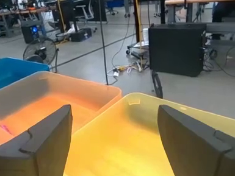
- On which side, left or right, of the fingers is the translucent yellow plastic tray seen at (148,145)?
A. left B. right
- B. right
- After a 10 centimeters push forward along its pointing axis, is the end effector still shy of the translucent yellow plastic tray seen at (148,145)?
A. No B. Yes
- B. Yes
